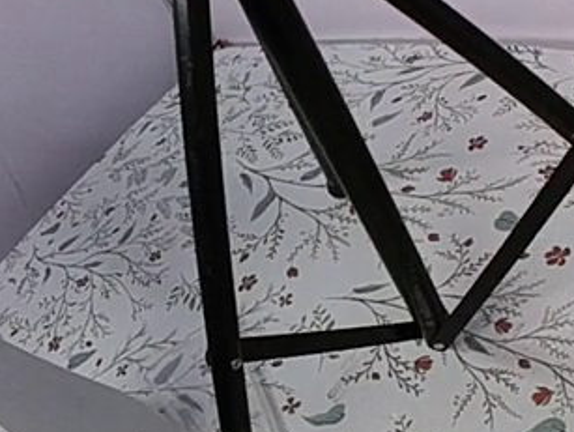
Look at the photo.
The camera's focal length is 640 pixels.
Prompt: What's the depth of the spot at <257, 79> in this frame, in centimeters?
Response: approximately 76 centimeters

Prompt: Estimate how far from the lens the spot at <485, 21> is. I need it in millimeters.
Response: approximately 601 millimeters

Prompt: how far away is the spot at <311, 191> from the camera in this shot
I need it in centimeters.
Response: approximately 55 centimeters

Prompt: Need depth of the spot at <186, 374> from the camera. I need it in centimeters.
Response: approximately 45 centimeters

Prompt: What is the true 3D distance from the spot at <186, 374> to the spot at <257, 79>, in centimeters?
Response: approximately 41 centimeters

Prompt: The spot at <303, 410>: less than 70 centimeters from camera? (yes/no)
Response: yes

